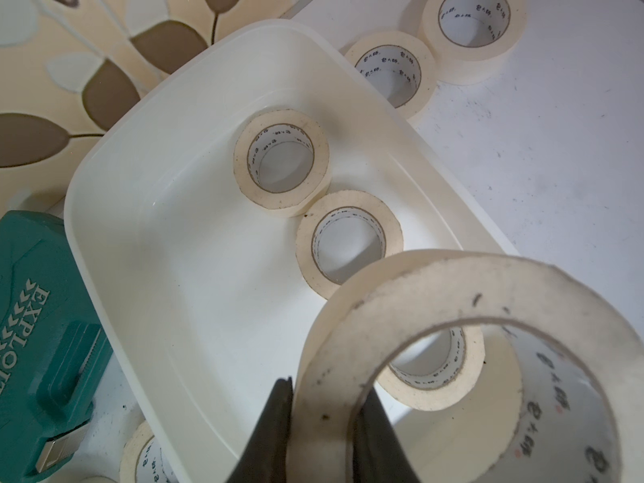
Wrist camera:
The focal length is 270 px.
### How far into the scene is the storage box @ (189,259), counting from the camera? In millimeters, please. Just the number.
344

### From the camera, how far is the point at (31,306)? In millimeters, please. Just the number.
308

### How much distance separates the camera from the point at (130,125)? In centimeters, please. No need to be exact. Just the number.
29

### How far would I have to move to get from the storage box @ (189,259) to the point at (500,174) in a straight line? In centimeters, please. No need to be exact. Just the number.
39

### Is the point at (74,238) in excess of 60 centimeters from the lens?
No.

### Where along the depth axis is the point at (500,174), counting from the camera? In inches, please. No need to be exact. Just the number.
12

